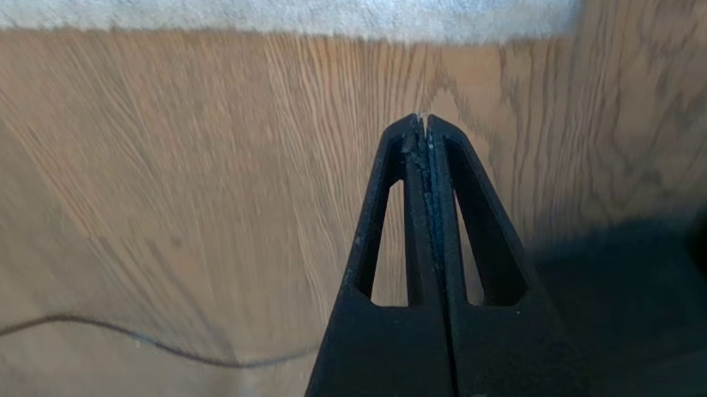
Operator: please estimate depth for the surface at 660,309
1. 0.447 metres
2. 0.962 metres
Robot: 1
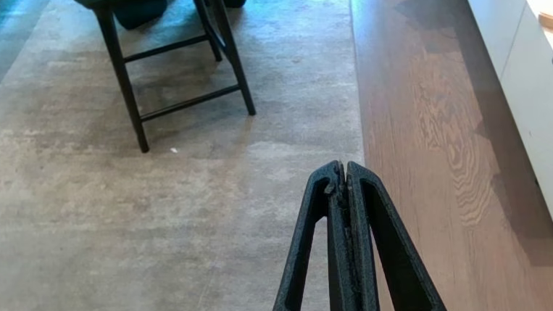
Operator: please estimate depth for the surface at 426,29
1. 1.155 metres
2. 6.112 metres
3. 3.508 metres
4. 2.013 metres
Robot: 4
